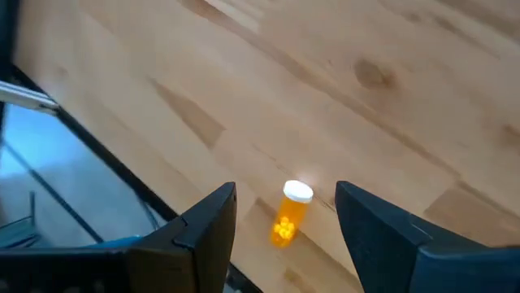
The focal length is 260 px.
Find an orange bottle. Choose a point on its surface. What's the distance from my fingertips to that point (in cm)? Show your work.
Where the fingertips would meet: at (290, 191), depth ≈ 10.9 cm
Orange bottle: at (289, 212), depth ≈ 26.3 cm
Ahead = object depth - fingertip depth = 26.3 - 10.9 = 15.4 cm
Right of the fingertips ≈ 1.4 cm
Down from the fingertips ≈ 4.7 cm
Total distance = sqrt(ahead^2 + right^2 + down^2) = sqrt(15.4^2 + 1.4^2 + 4.7^2) = 16.2 cm
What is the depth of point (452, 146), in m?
0.200
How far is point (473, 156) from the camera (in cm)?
19.6
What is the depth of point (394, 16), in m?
0.197
